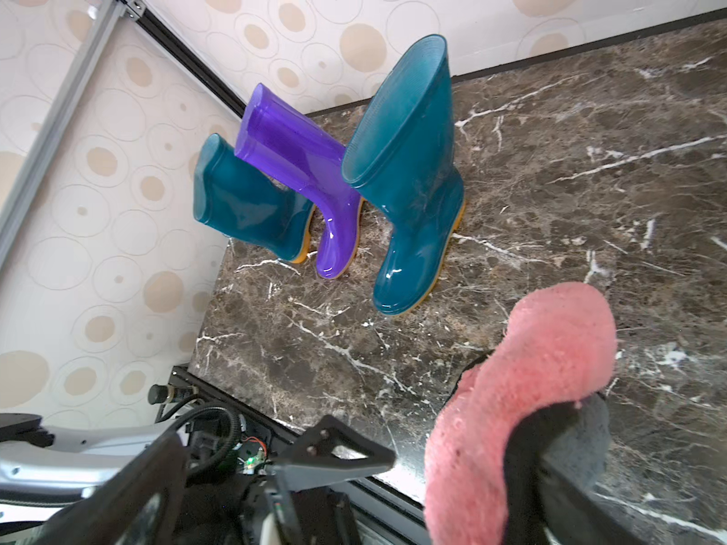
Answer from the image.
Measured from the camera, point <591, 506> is 2.7in away.
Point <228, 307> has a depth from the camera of 30.3in.
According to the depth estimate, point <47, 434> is 13.7in from the camera.
